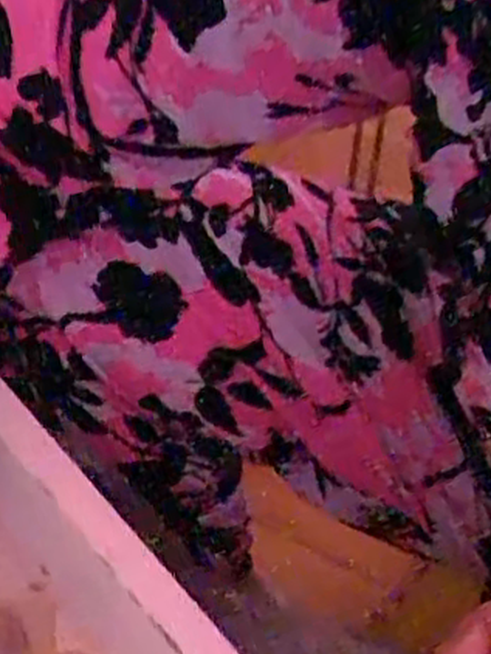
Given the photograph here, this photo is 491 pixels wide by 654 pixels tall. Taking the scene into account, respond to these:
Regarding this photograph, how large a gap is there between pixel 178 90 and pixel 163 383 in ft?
0.59

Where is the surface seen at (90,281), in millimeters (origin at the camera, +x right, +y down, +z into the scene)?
(-75, -21, 424)

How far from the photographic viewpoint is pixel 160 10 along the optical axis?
292 millimetres

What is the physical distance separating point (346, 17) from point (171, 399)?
225mm

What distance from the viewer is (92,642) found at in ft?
1.42

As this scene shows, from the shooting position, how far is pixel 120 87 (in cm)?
31.2

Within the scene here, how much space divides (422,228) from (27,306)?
8.44 inches

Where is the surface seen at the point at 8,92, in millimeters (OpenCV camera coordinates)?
(-85, -83, 319)

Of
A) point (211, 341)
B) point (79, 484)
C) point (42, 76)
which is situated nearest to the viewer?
point (42, 76)

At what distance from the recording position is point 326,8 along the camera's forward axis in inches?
11.33

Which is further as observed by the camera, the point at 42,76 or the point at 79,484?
the point at 79,484

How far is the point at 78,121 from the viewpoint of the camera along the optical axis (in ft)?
1.05

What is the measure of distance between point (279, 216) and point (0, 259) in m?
0.16

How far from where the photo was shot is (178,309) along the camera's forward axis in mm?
438

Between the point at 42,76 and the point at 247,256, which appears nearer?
the point at 42,76

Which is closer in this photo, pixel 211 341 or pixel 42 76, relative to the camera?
pixel 42 76

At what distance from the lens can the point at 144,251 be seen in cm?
42.5

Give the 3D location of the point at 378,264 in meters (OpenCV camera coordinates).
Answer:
(0.068, -0.031, 0.483)

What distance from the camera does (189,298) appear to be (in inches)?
17.21

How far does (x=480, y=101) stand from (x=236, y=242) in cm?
17.1

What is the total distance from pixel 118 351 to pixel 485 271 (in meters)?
0.18

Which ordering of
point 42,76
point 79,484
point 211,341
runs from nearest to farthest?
point 42,76 → point 79,484 → point 211,341

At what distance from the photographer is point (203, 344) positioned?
1.460 feet
